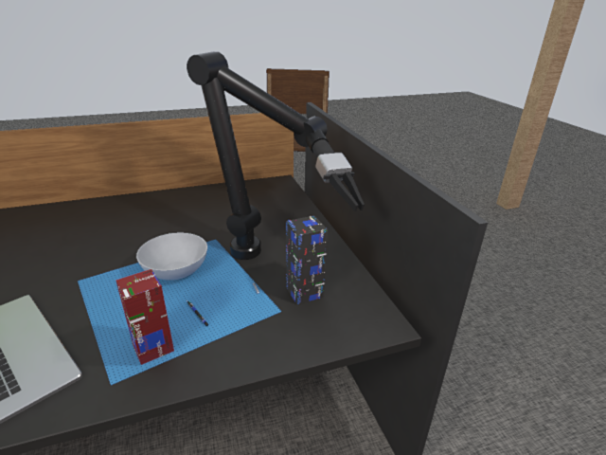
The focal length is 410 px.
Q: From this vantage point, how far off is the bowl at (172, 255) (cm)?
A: 118
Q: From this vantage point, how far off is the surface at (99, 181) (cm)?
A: 150
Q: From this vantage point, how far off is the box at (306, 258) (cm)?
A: 97
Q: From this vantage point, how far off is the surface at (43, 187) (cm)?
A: 145
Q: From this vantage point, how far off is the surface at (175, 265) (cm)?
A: 115
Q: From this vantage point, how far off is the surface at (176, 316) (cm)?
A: 98
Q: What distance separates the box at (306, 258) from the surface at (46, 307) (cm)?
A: 65
